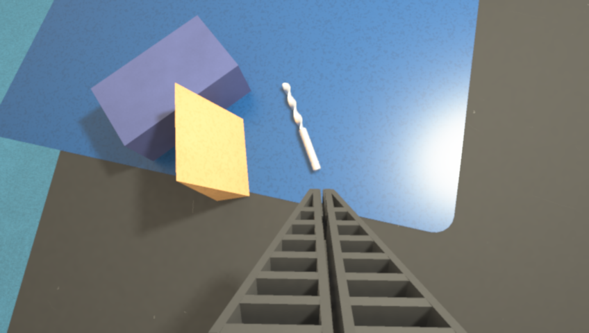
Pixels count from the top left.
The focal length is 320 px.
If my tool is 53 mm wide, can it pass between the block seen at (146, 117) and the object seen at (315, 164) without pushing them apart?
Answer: no
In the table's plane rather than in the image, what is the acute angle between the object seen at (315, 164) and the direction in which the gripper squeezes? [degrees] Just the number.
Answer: 71
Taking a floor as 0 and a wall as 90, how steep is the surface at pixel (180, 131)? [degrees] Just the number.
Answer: 69
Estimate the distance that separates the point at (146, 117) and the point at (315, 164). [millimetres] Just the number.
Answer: 127
